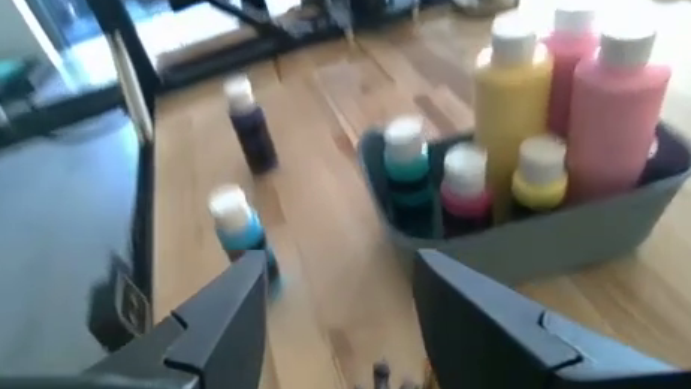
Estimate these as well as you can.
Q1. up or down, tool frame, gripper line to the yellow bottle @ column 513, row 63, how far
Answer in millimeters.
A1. Up by 19 millimetres.

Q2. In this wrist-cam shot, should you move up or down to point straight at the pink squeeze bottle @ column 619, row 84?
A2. Up.

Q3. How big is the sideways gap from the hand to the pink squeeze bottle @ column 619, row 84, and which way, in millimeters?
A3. Right by 172 millimetres.

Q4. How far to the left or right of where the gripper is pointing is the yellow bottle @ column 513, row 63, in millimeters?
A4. Right by 123 millimetres.

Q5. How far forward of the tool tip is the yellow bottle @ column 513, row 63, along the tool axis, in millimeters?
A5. 219 millimetres.

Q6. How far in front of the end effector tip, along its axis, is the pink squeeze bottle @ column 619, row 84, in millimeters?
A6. 186 millimetres.

